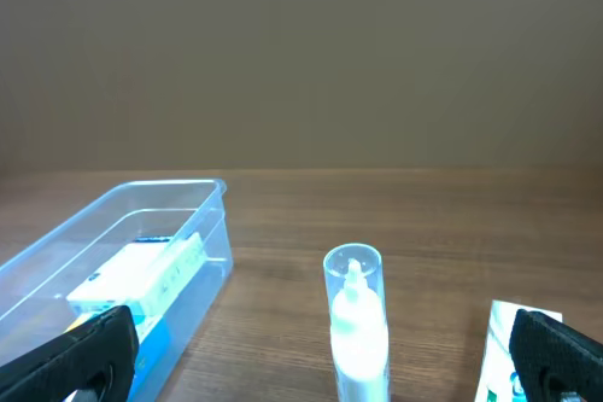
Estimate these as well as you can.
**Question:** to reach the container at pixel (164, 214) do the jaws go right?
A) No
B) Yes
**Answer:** A) No

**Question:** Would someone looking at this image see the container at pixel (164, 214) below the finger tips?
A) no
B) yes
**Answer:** A) no

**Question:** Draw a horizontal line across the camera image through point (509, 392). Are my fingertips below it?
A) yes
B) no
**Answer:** B) no

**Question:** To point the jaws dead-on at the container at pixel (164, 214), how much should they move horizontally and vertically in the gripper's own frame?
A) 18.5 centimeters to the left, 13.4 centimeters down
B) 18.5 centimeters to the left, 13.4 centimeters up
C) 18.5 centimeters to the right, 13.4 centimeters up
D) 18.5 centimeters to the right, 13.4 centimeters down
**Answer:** A) 18.5 centimeters to the left, 13.4 centimeters down

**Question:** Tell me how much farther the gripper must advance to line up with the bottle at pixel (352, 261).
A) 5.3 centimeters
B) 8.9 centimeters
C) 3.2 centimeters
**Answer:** B) 8.9 centimeters

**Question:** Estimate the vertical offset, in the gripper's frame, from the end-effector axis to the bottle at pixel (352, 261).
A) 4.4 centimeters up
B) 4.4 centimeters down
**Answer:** B) 4.4 centimeters down

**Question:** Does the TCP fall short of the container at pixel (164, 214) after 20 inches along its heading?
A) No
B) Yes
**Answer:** A) No

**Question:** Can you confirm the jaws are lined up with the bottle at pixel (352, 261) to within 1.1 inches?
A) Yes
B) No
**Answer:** B) No

